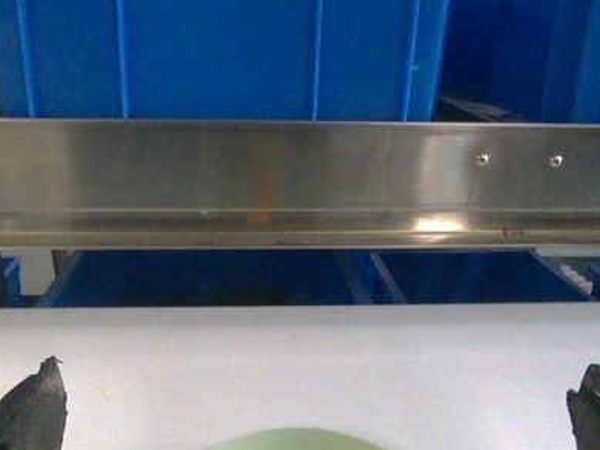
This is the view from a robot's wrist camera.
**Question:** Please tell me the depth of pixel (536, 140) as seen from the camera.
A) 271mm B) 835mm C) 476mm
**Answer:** C

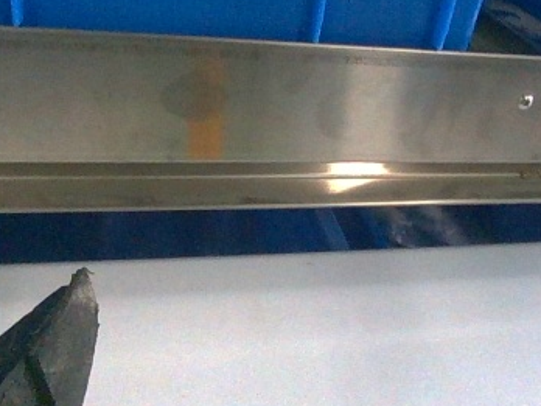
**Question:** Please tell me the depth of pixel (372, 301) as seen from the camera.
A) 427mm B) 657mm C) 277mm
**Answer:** A

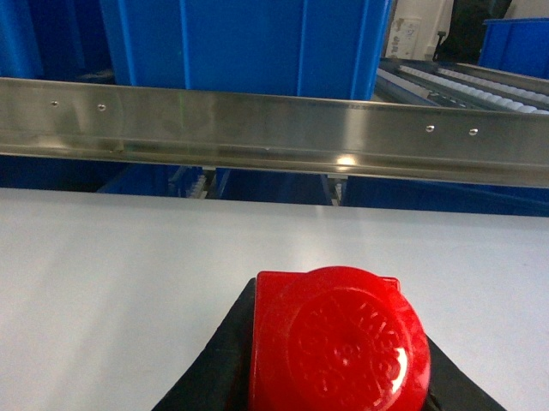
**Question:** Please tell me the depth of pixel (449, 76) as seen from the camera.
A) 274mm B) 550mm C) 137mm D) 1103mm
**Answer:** D

